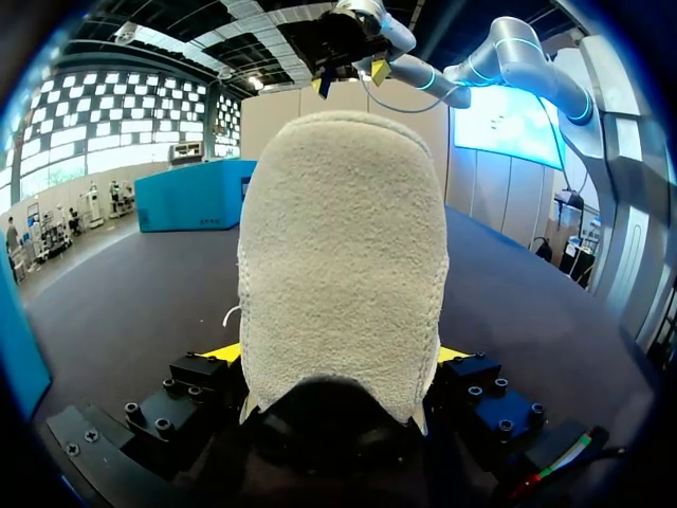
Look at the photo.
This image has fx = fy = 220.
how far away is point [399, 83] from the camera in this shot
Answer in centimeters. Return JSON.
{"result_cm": 167.1}
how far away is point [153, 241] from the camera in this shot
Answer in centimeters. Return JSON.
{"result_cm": 34.7}
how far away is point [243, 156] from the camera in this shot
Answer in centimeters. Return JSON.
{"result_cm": 239.9}
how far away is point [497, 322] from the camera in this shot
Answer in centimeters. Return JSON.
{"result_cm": 16.0}
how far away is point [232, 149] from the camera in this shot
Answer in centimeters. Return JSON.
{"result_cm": 506.6}
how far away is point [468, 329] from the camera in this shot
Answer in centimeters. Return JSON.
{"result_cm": 15.6}
